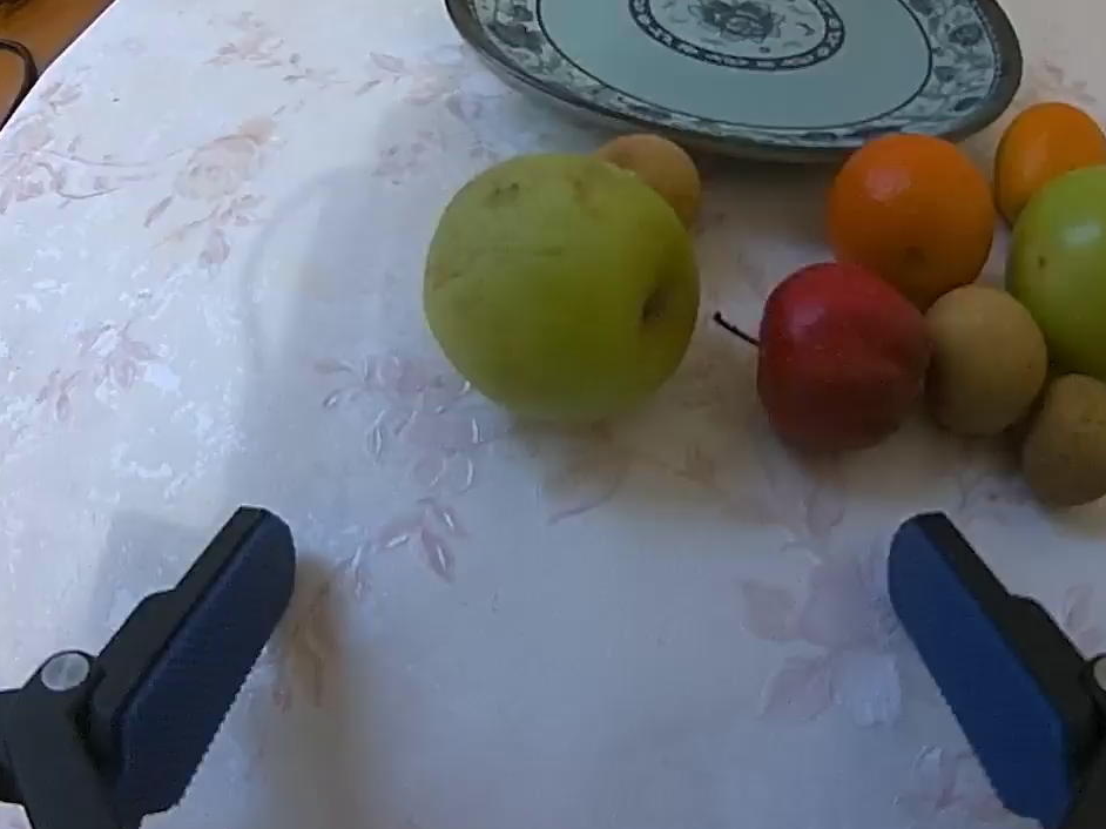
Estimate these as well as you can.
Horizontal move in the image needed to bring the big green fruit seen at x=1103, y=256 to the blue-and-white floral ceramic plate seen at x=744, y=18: left.
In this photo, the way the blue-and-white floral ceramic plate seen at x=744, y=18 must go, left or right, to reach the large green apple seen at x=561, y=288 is left.
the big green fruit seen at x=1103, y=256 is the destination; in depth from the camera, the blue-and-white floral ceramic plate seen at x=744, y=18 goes closer
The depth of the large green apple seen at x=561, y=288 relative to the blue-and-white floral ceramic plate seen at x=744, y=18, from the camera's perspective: closer.
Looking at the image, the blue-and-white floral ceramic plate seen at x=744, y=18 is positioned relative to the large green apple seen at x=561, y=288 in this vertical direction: up.
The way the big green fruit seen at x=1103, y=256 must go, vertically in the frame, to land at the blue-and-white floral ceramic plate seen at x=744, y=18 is up.
